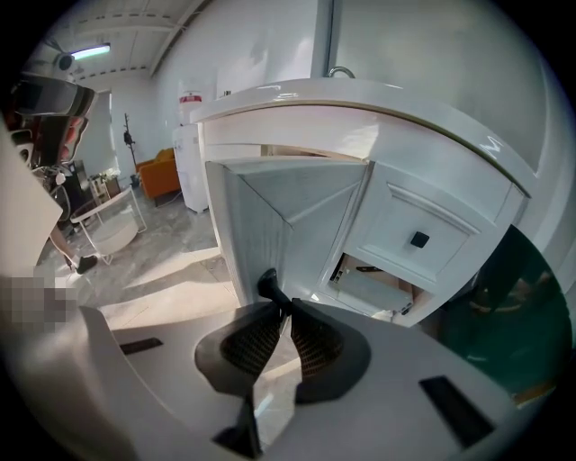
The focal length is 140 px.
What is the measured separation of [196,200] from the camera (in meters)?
1.121

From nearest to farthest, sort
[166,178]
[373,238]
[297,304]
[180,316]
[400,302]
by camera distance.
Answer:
1. [297,304]
2. [373,238]
3. [400,302]
4. [180,316]
5. [166,178]

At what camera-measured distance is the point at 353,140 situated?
21.1cm

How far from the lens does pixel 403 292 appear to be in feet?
1.022

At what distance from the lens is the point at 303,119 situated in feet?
0.767

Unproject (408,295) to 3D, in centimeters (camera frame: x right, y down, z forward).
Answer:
(35.3, 18.6, 30.5)

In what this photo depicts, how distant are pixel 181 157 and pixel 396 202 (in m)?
1.469

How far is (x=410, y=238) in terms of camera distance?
0.749 feet

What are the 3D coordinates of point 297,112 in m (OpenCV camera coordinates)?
(0.018, -0.252, 0.232)

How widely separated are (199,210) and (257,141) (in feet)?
3.848

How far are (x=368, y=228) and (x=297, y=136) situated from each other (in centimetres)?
25.4

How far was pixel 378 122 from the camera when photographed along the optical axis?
171 millimetres

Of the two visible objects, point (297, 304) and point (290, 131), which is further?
point (290, 131)

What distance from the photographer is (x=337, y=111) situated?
0.194m

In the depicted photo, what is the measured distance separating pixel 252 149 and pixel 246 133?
5.1 cm

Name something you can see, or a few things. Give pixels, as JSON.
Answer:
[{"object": "white cabinet door", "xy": [271, 212]}]

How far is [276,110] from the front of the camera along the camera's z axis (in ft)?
0.811

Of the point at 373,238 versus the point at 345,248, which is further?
the point at 345,248
